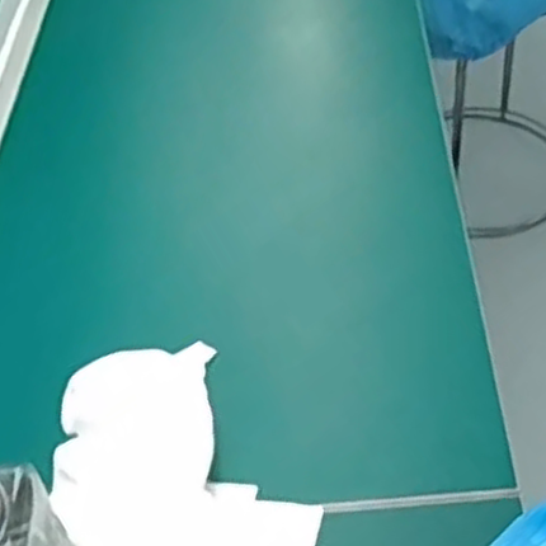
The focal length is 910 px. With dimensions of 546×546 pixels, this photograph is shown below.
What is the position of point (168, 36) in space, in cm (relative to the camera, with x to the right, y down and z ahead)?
(-14.4, -33.1, 129.0)

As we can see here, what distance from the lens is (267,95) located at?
1.38 meters

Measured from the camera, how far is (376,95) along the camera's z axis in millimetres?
1347

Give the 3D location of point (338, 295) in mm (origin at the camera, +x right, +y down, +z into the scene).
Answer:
(110, 37, 1503)

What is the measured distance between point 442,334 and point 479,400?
132 millimetres

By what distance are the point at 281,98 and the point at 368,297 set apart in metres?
0.36

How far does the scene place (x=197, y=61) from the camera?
132.9cm

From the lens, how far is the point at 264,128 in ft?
4.56

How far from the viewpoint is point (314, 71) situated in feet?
4.44

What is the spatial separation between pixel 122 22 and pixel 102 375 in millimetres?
900

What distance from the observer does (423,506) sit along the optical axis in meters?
0.41

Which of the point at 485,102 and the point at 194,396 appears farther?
the point at 485,102

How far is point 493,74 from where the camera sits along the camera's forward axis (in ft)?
5.53

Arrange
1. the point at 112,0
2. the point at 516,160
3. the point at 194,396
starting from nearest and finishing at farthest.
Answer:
the point at 194,396 → the point at 112,0 → the point at 516,160

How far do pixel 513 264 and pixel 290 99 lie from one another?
1.741 ft

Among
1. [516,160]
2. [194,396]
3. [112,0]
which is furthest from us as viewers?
[516,160]

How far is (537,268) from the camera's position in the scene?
5.278ft

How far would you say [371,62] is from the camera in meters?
1.31

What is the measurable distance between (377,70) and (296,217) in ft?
0.89

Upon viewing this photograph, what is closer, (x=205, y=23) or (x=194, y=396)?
(x=194, y=396)

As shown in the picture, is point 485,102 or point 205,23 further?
point 485,102

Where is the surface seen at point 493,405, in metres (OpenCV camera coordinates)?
(0.375, 0.226, 1.519)

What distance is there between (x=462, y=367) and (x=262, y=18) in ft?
2.15
